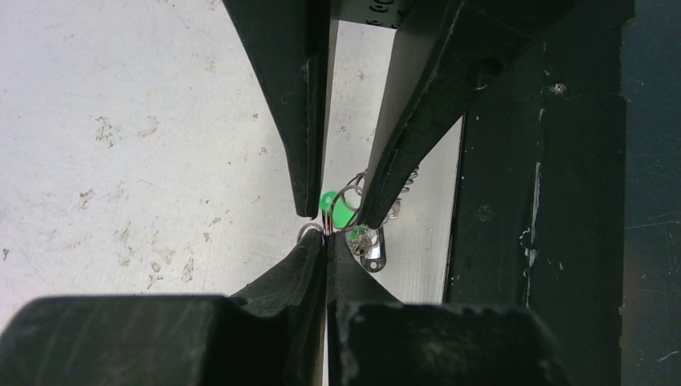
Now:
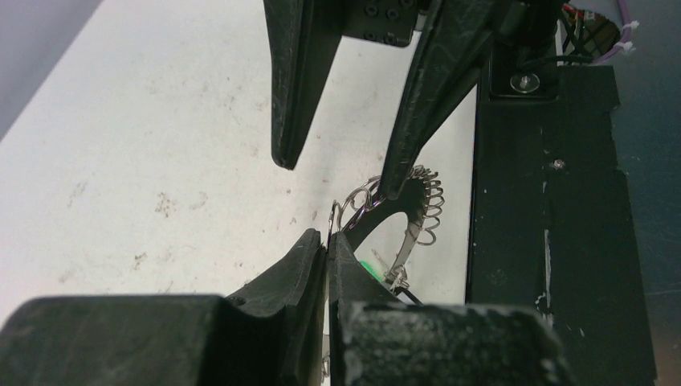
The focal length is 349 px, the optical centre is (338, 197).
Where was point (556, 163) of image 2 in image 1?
[557, 87]
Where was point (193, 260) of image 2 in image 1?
[150, 196]
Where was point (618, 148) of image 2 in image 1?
[624, 70]
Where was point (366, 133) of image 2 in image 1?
[345, 43]
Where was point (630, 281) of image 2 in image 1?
[613, 215]
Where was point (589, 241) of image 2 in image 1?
[579, 175]
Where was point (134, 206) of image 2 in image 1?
[68, 132]
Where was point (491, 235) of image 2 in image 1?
[481, 167]
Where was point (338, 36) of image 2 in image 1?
moved
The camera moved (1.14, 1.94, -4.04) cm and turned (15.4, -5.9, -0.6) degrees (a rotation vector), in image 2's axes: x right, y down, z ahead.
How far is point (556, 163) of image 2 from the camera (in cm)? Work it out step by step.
Same point in image 1: (557, 87)
Lens distortion: small
Corrected for the turn = (557, 87) rotated by (-15.4, 5.9, 0.6) degrees = (599, 183)
Disparity in x = 599 − 556 = 43 px
Pixels from centre = 599 − 338 = 261 px
Depth = (focal length × move right − pixels from centre × move ahead) / disparity = (349 × 1.14 − 261 × (-4.04)) / 43 = (397.86 − (-1054.44)) / 43 = 1452.3 / 43 = 33.8 cm
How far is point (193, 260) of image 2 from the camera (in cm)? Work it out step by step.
Same point in image 1: (150, 196)
Lens distortion: small
Corrected for the turn = (150, 196) rotated by (-15.4, 5.9, 0.6) degrees = (188, 288)
Disparity in y = 288 − 260 = 28 px
Pixels from centre = 288 − 197 = 91 px
Depth = (focal length × move down − pixels from centre × move ahead) / disparity = (349 × 1.94 − 91 × (-4.04)) / 28 = (677.06 − (-367.64)) / 28 = 1044.7 / 28 = 37.3 cm
